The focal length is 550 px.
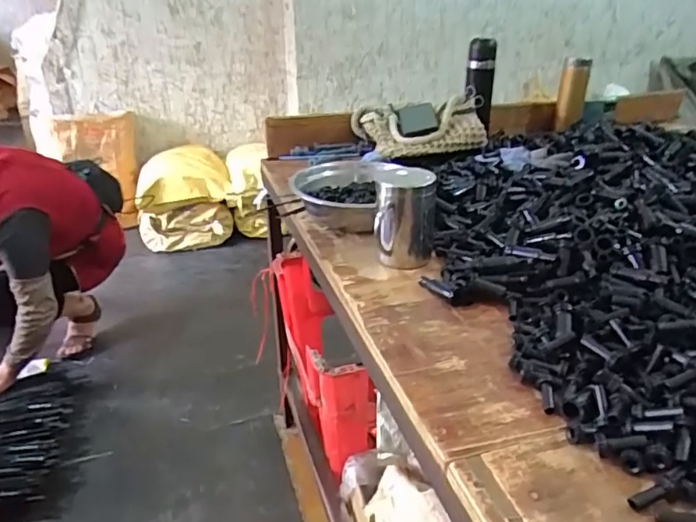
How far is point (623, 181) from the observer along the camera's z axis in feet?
2.698

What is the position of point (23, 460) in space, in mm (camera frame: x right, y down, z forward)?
(-729, 450, 1227)

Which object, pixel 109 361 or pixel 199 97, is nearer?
pixel 109 361

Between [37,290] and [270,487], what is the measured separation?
2.561ft

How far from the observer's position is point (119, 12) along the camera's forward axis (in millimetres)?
2307

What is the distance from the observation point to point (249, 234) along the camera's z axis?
2483mm

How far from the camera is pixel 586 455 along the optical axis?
0.445m

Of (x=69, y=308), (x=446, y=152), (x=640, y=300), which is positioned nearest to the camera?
(x=640, y=300)

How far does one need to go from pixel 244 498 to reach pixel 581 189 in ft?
3.311

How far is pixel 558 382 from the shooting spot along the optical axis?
51.2cm

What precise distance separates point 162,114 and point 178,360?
140.3 cm

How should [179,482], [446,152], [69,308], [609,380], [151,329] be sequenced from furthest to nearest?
1. [151,329]
2. [69,308]
3. [179,482]
4. [446,152]
5. [609,380]

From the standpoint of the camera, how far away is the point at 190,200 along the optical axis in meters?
2.300

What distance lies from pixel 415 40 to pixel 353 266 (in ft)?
7.355

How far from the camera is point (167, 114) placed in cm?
264.3

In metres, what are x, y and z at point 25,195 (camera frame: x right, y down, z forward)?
(-0.807, -0.163, 1.365)

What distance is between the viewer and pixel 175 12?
2365 millimetres

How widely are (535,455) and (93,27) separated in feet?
8.194

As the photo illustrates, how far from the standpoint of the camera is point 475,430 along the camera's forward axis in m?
0.470

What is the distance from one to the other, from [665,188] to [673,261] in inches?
7.17

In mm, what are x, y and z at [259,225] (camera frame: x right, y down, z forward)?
(-391, -157, 2424)

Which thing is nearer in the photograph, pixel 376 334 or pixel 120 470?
pixel 376 334
